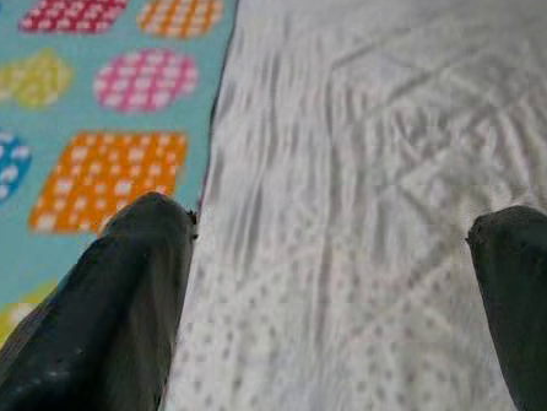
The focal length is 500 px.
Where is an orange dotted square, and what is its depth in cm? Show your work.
Pixel: (103, 171)
Endpoints: (45, 182), (174, 182)
Apparent span = 174 - 45 = 129 px
True span ≈ 12.8 cm
Depth = focal length × true span / apparent span = 500 × 12.8 / 129 = 49.6 cm
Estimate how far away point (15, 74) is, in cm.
61.3
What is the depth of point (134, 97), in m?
0.586
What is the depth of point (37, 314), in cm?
6.4
